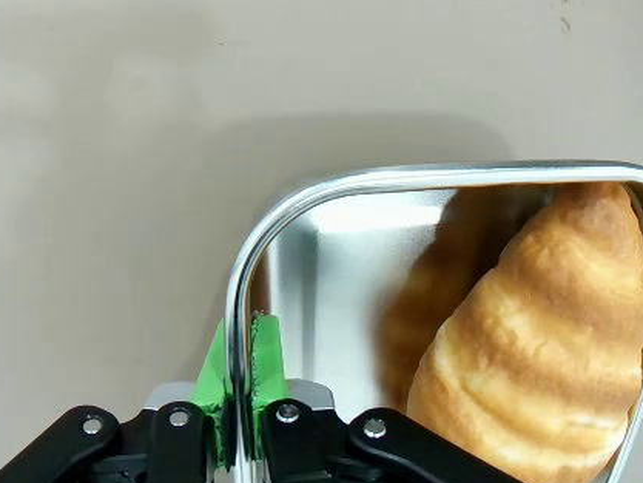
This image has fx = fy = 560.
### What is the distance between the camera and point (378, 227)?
about 18.7cm

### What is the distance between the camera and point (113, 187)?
about 18.5cm

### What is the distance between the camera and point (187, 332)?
about 20.2cm

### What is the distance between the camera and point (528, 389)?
about 15.0cm

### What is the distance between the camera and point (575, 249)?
about 15.2cm

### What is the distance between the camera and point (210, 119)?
about 18.5cm

